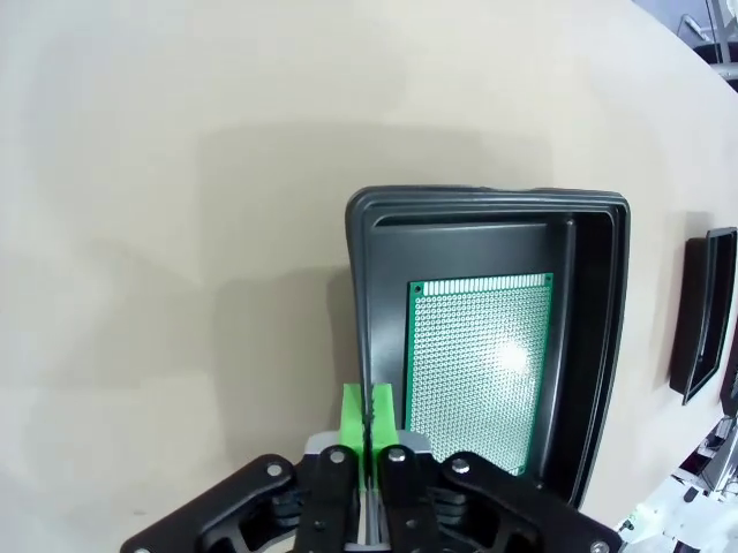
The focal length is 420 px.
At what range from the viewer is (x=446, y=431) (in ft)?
0.576

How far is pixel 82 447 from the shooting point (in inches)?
5.74

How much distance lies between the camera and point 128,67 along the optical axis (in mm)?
128

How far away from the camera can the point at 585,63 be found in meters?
0.230

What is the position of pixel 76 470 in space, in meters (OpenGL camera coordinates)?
(-0.137, -0.088, -0.145)

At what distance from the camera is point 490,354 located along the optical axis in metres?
0.174

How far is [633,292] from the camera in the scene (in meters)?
0.299

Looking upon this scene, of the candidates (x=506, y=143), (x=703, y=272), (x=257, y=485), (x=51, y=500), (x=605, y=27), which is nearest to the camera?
(x=257, y=485)

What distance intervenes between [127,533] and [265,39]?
246 millimetres

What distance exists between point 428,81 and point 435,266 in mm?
95

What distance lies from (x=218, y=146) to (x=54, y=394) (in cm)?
12.8

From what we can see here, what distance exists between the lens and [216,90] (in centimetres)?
14.6

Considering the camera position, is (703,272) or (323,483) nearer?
(323,483)

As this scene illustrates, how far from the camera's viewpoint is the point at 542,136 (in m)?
0.222

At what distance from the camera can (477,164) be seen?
0.205m

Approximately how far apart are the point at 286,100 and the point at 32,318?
0.140 metres

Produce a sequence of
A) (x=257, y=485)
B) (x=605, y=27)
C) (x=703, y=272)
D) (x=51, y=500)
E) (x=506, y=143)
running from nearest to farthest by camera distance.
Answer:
1. (x=257, y=485)
2. (x=51, y=500)
3. (x=506, y=143)
4. (x=605, y=27)
5. (x=703, y=272)

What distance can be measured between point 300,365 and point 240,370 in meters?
0.028

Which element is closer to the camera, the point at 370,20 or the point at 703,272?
the point at 370,20

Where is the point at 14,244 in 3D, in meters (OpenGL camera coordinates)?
(-0.141, 0.015, -0.121)

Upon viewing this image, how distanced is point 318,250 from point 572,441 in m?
0.162

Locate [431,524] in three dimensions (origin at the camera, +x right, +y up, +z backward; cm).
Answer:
(1.3, -5.2, -7.8)

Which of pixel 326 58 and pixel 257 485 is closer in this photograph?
pixel 257 485
